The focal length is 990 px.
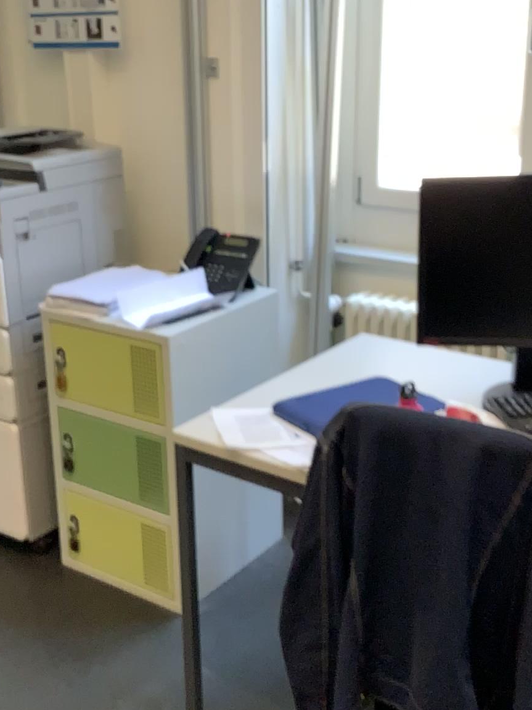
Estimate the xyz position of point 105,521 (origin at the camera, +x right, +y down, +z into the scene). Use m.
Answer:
(-0.46, 0.48, 2.85)

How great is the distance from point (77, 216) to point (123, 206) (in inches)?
10.2

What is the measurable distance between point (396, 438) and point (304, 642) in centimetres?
44

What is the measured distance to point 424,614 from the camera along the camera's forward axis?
155 centimetres

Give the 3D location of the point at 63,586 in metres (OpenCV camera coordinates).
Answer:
(-0.58, 0.66, 2.85)

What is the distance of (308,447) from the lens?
201 cm

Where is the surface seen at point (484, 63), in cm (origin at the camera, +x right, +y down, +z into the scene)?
(65, -87, 296)

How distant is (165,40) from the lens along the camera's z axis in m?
2.94

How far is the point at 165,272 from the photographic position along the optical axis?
3109 millimetres

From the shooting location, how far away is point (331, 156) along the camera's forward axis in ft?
10.5

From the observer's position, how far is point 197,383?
258 centimetres

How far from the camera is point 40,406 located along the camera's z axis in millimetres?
2937

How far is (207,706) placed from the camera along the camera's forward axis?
238 cm

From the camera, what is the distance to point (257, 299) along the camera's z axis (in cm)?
288
